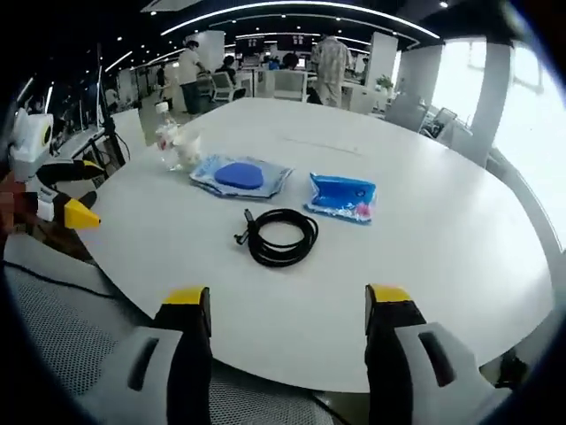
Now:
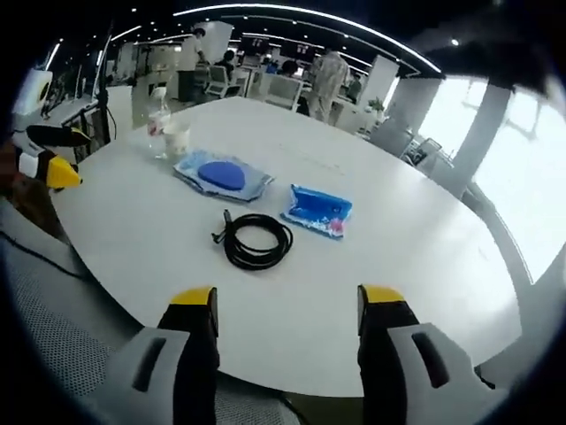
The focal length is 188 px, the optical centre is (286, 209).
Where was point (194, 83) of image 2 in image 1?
[199, 94]
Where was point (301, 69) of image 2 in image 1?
[302, 60]
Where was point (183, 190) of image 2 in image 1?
[202, 197]
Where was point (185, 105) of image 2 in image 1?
[193, 116]
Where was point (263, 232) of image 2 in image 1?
[286, 226]
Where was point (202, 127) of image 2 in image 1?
[213, 133]
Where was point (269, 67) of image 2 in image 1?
[270, 64]
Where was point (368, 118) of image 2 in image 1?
[379, 97]
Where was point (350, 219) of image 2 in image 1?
[376, 201]
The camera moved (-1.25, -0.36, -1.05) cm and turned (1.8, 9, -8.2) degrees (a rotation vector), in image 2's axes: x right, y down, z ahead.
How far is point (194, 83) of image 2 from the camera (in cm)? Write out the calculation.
Match in image 1: (199, 94)
Lens distortion: too large to triangulate
Depth by eye ≈ 263.9 cm
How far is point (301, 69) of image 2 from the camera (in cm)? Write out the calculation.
Match in image 1: (302, 60)
Lens distortion: too large to triangulate
Depth by eye ≈ 249.1 cm
